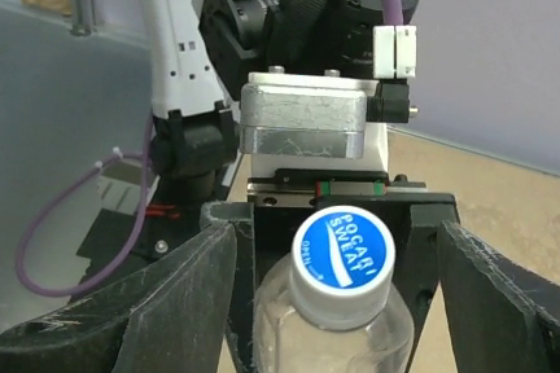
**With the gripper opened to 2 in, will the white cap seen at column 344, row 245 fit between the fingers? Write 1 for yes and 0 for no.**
1

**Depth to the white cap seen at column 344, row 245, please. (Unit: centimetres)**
Close to 14.2 cm.

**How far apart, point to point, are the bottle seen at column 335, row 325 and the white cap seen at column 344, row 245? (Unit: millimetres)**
I get 24 mm.

